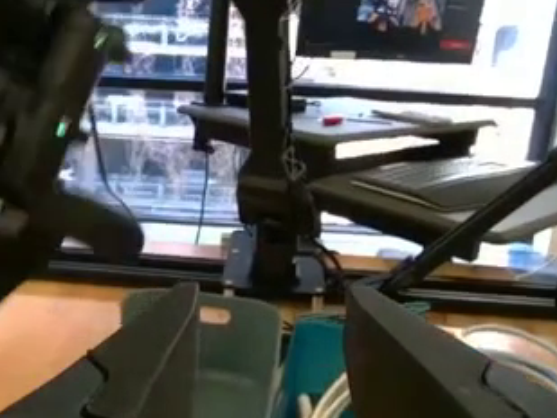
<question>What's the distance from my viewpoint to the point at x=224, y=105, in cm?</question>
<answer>132.0 cm</answer>
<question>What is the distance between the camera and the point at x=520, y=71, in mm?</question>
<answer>3377 mm</answer>
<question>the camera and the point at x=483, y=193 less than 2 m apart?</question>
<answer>Yes</answer>
